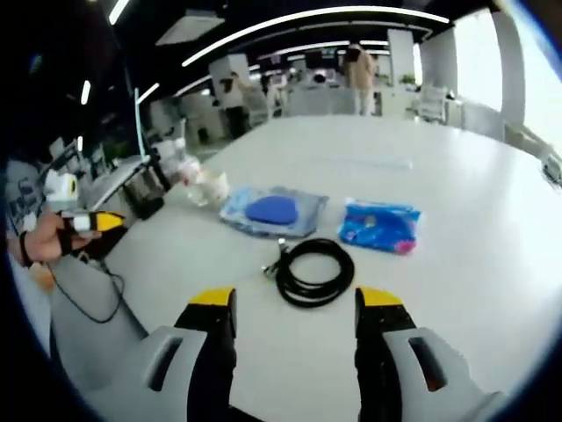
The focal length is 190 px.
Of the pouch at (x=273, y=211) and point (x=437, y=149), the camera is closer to the pouch at (x=273, y=211).
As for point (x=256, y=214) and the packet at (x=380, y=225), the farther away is point (x=256, y=214).
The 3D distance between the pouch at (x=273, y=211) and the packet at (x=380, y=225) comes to 194 mm.
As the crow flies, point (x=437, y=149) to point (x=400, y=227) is 476 mm.
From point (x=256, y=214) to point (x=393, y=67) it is 4694 mm.
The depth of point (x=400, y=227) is 257 mm.
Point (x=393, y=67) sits 2823 mm from the camera.
